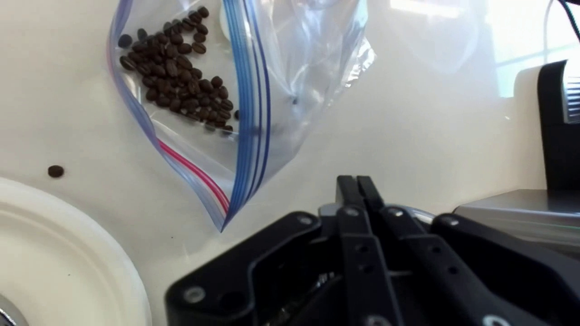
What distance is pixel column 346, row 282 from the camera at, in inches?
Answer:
The camera is 3.2 in from pixel column 346, row 282.
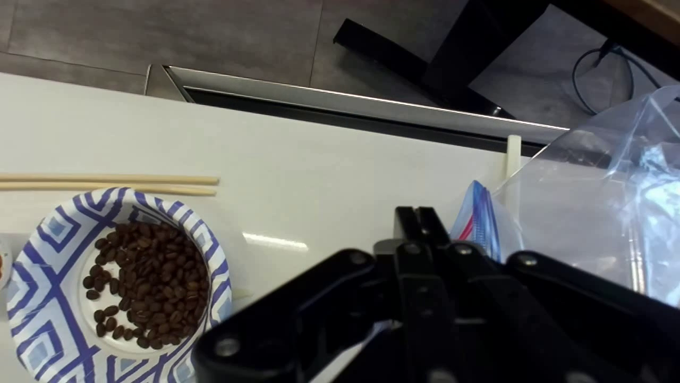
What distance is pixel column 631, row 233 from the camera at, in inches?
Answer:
The camera is 8.9 in from pixel column 631, row 233.
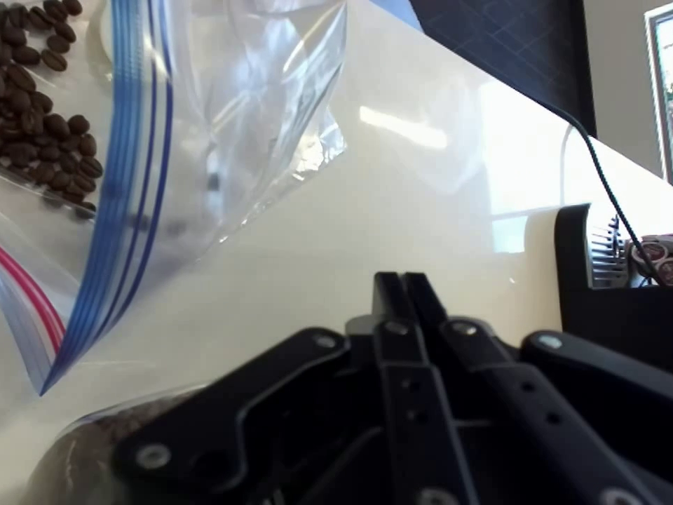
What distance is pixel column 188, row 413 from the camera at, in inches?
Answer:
The camera is 3.7 in from pixel column 188, row 413.
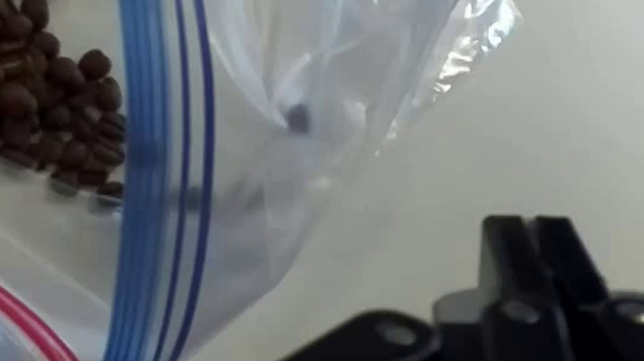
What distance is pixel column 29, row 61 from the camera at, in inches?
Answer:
The camera is 10.1 in from pixel column 29, row 61.
